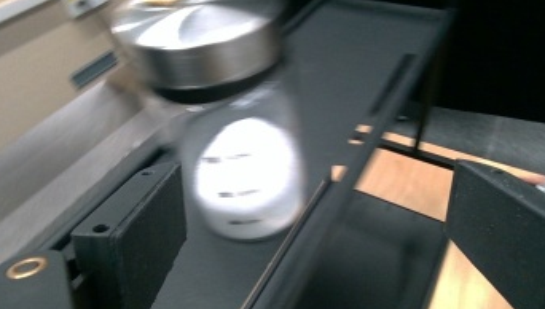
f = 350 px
Prompt: Verify: the point at (23, 37) has smaller depth from the camera than the point at (419, 300). True or false?
Response: false

Prompt: What's the z-distance of the point at (112, 113) from the camera? Answer in centimeters. No need to be exact. Don't use digits.
Response: one hundred eighty-nine centimetres

Prompt: For this image, determine the depth of the point at (31, 21). Answer in centimeters. No need to be exact. Don't use digits.
Response: one hundred twenty-five centimetres

Prompt: what is distance between the point at (23, 82) and the point at (96, 18)
Answer in centimeters. No need to be exact. Don't use digits.
Response: thirty-seven centimetres

